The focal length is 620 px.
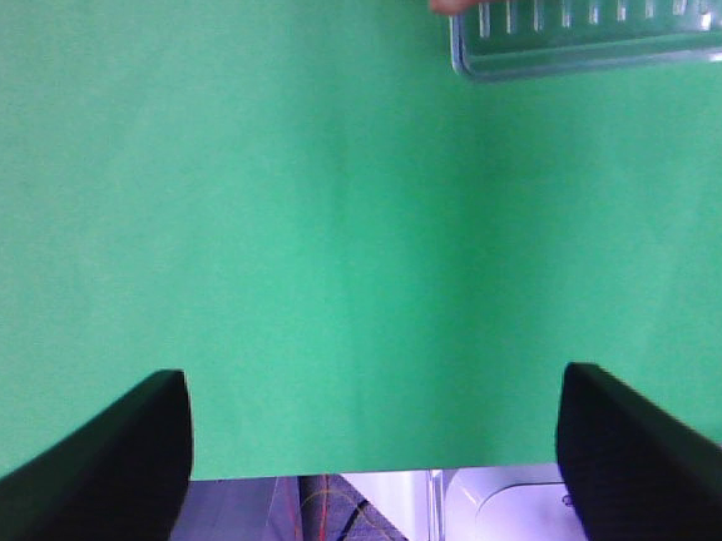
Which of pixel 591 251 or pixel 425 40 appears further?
pixel 591 251

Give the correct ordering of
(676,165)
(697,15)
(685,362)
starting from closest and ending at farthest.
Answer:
(697,15), (676,165), (685,362)

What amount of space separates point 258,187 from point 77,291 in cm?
10.5

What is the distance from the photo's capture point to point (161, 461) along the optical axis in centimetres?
10.6

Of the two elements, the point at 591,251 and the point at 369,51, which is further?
the point at 591,251

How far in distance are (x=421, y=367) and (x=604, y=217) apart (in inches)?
4.47

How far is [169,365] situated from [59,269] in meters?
0.070

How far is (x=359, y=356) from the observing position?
0.312 metres

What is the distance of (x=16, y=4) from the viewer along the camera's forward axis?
25.9 cm

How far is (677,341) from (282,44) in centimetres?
23.2

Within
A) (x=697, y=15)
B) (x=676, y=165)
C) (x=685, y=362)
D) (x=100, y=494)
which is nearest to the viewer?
(x=100, y=494)

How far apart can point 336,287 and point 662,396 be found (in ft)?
0.568

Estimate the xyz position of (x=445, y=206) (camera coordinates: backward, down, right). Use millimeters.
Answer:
(-283, -30, 39)

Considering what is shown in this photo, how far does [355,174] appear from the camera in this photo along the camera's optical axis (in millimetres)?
279

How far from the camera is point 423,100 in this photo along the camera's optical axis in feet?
0.872

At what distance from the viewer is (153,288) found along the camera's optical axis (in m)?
0.303

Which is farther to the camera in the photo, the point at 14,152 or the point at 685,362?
the point at 685,362

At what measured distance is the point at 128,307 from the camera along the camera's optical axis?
1.007 feet

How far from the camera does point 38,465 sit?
0.279 ft

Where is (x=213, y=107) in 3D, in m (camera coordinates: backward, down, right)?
(-0.271, -0.072, -0.064)

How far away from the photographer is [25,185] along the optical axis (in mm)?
287

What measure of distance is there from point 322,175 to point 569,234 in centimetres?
11.7

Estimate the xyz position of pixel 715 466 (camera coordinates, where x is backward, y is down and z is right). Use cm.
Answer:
(-8.1, 2.5, 4.6)
